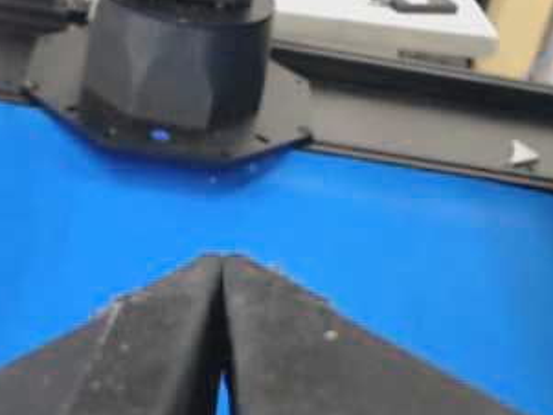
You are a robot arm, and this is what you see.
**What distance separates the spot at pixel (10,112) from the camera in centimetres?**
Roughly 78.1 centimeters

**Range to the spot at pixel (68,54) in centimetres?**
Roughly 83.0 centimeters

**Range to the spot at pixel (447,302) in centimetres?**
Roughly 70.3 centimeters

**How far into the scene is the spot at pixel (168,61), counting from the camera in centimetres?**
Roughly 75.9 centimeters

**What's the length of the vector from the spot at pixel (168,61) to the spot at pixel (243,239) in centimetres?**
Roughly 13.1 centimeters

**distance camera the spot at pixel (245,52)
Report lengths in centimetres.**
Roughly 77.4 centimeters

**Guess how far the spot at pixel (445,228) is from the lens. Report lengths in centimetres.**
Roughly 77.3 centimeters

